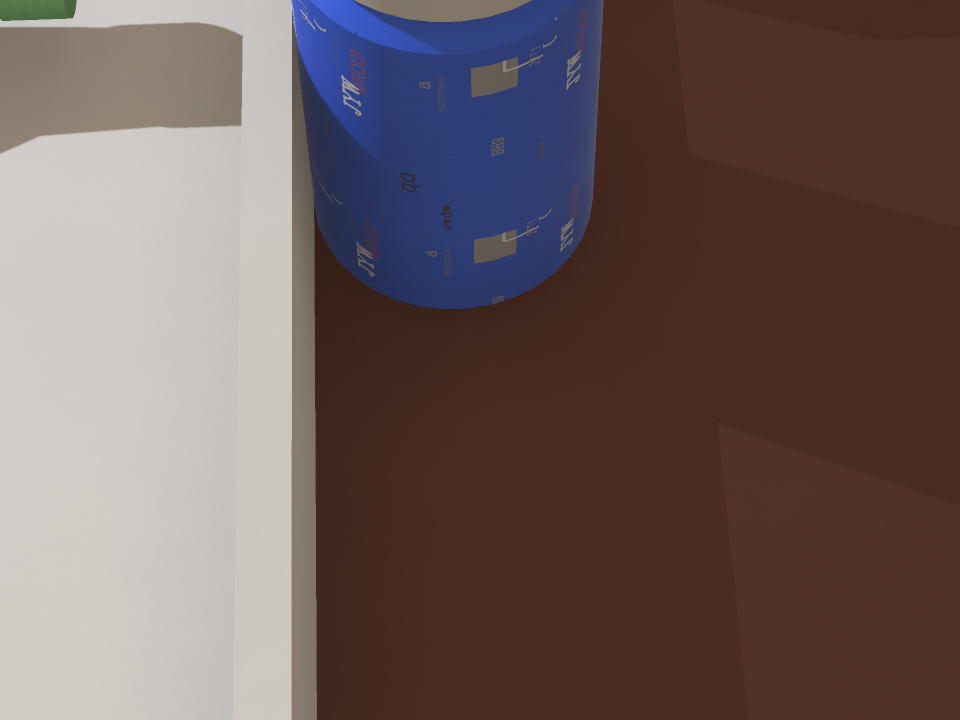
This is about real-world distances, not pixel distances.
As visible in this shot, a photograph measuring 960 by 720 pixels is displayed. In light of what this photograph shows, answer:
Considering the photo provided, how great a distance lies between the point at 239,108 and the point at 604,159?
0.093 metres

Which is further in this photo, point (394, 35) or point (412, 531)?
point (412, 531)

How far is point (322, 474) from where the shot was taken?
56.4 centimetres

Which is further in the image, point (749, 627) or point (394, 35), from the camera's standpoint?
point (749, 627)

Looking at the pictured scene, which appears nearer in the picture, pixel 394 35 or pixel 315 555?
pixel 394 35

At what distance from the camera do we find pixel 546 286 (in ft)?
1.937

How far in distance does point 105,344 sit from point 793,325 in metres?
0.165

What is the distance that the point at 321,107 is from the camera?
1.762ft

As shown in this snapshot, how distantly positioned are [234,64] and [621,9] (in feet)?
0.335

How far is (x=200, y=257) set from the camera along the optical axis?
592 mm

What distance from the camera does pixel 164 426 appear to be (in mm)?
567

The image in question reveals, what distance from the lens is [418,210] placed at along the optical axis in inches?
21.52

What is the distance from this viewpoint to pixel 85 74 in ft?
2.041

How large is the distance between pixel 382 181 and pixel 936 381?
14.1 cm

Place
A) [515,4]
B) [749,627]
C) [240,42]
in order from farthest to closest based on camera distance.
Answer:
[240,42]
[749,627]
[515,4]

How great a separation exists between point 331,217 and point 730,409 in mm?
104

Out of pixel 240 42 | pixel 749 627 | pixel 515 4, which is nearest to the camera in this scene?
pixel 515 4

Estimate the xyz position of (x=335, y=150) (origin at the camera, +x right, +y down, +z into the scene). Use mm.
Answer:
(-32, -47, 545)

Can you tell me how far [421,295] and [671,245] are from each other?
0.214 feet

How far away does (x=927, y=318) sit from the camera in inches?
23.03

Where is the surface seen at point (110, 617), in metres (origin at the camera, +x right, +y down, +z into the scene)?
(-0.082, 0.057, 0.541)

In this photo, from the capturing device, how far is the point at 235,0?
635 millimetres

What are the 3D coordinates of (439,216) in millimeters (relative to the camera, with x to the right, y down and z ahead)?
(-9, -32, 547)
